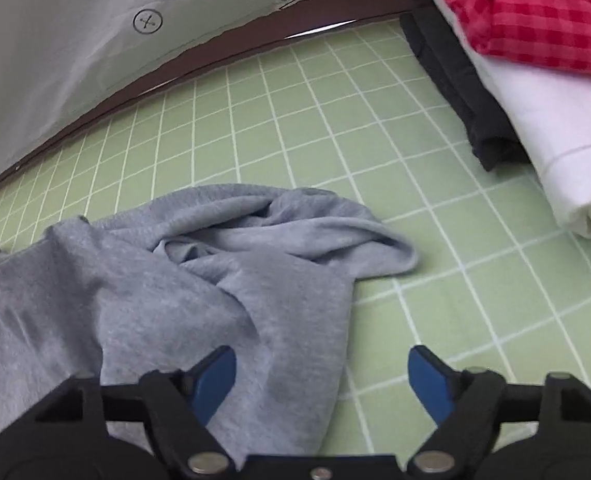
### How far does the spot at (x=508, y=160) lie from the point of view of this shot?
9.1 inches

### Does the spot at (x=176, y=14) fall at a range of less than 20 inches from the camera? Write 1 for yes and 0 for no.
1

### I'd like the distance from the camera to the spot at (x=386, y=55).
13.6 inches

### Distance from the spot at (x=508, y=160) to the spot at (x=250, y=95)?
9.6 inches

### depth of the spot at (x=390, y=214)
9.2 inches

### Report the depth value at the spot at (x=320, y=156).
11.0 inches

